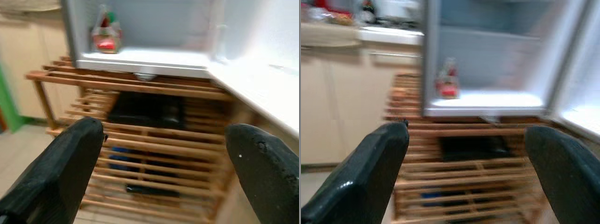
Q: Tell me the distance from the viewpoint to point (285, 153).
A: 2.6 in.
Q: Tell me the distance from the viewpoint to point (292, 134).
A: 7.9 in.
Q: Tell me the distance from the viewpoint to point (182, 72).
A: 17.2 in.
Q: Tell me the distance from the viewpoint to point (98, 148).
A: 3.8 in.
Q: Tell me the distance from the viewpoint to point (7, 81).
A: 42.5 in.
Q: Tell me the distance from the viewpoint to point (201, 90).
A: 16.0 in.
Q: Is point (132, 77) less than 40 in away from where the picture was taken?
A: Yes
